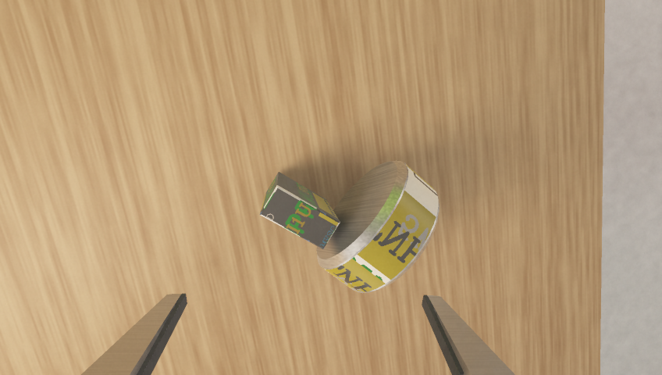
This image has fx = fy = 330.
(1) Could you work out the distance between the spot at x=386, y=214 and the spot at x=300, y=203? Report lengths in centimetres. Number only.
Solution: 4.8
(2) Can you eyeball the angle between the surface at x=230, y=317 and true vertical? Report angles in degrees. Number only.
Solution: 90
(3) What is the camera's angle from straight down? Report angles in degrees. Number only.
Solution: 13
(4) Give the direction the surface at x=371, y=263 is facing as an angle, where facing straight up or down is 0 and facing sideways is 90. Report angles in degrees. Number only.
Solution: 23
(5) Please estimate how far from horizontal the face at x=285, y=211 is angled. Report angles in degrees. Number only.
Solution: 0
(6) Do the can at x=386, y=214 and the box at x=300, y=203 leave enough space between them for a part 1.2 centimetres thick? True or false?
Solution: False.
